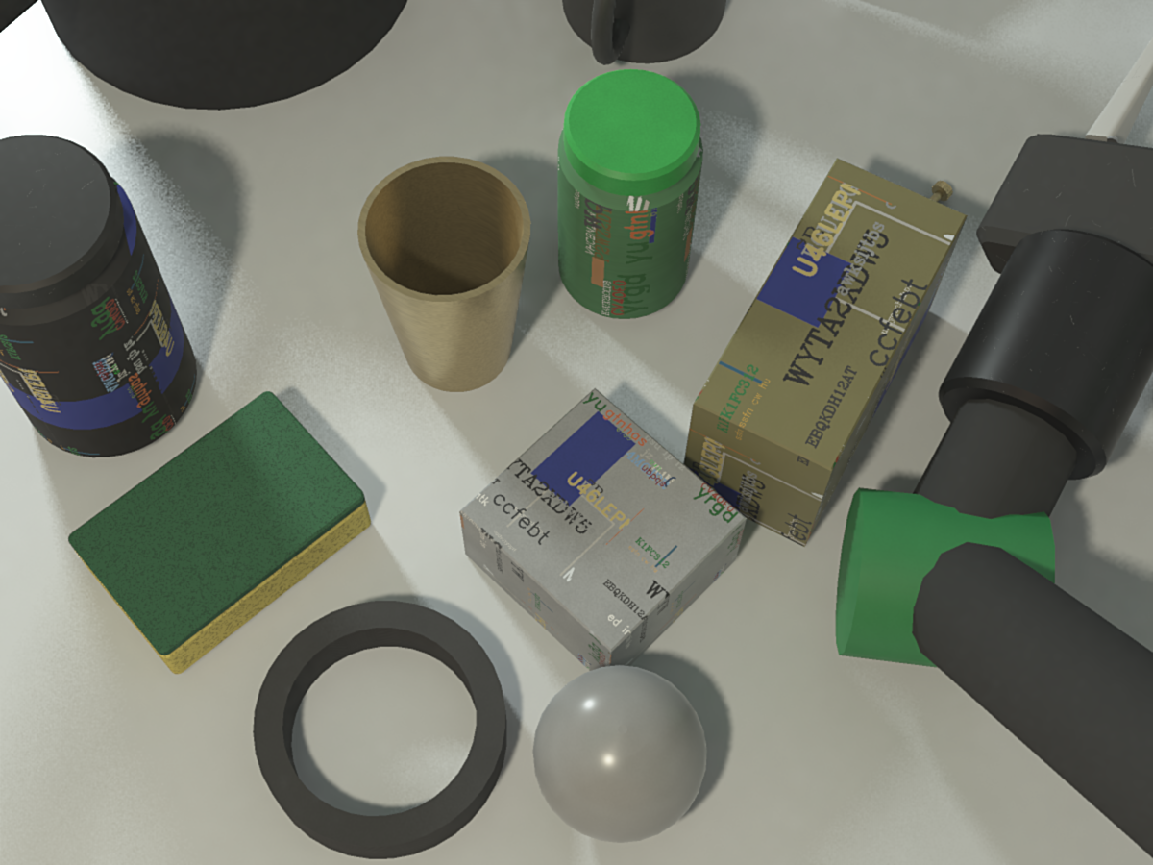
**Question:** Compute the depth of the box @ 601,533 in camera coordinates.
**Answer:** 64.7 centimeters

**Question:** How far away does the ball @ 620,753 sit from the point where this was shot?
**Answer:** 58.9 centimeters

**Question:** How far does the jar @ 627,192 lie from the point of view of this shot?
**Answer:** 65.3 centimeters

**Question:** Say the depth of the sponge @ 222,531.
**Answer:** 66.4 centimeters

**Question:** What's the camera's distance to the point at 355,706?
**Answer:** 66.3 centimeters

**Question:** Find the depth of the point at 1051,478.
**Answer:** 62.7 centimeters

